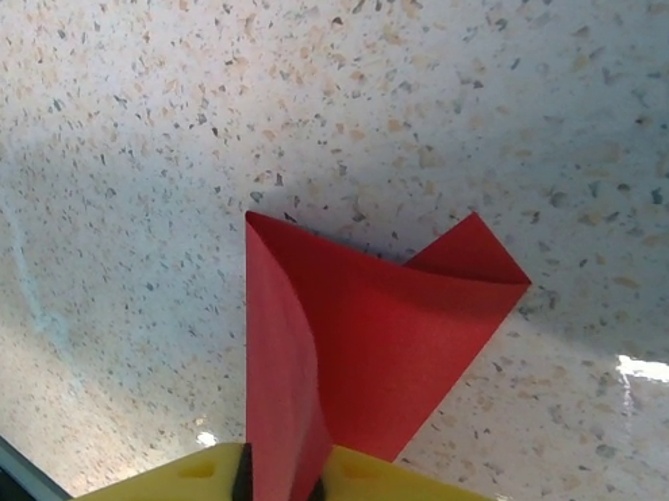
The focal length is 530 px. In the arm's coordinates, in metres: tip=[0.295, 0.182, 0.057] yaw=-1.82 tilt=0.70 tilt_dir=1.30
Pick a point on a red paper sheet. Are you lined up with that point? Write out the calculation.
Red paper sheet: pixel (362, 339)
Spot straight below the gripper: (398, 358)
Offset right in the picture ≈ -0.008 m
Offset up in the picture ≈ 0.003 m
Picture right, in the arm's axes = (cos(yaw), sin(yaw)) = (cos(-1.82), sin(-1.82)) = (-0.247, -0.969)
Picture up, in the arm's axes = (-sin(yaw), cos(yaw)) = (0.969, -0.247)
Move = offset right × picture right + offset up × picture up = -0.008 × (-0.247, -0.969) + 0.003 × (0.969, -0.247) = (0.005, 0.007) m
Goal = tip + move = (0.295, 0.182) + (0.005, 0.007) = (0.300, 0.189) m
Distance to move = √(0.005² + 0.007²) = 0.009 m
Lined up (within 0.02 m)? 0.009 < 0.02, so yes
